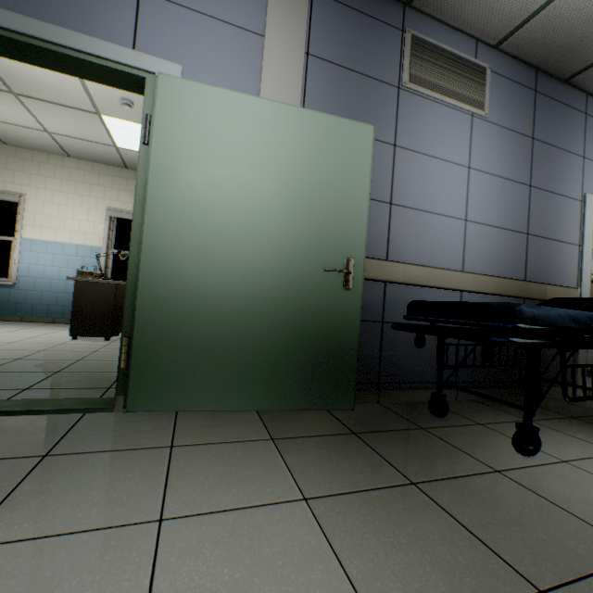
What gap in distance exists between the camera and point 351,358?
2.06 meters

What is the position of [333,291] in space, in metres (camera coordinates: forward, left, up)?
(2.03, -0.25, 0.03)

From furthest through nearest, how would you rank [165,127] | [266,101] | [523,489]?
[266,101] → [165,127] → [523,489]

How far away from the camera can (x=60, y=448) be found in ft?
4.36

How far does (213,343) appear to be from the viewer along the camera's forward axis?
184cm

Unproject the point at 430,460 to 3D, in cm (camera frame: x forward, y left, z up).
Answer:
(150, -68, -83)

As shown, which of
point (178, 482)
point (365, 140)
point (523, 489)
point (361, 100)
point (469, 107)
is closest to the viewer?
point (178, 482)

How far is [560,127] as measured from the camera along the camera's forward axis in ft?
10.3

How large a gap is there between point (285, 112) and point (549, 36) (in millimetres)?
2659

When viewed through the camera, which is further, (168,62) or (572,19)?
(572,19)

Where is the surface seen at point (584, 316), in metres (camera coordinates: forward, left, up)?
(1.74, -1.68, -0.12)

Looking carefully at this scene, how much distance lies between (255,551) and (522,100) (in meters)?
4.14

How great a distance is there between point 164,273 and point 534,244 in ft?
11.3

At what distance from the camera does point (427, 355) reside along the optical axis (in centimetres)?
256

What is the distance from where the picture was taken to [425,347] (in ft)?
8.37

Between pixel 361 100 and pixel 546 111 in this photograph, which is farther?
pixel 546 111

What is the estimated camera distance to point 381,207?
2410 mm

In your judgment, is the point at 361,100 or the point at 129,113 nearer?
the point at 361,100

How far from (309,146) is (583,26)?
2738 mm

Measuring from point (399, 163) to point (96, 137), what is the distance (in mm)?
5200

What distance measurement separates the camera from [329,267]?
2029 mm

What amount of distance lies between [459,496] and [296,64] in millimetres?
2741

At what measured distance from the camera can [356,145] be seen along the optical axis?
2.09 metres
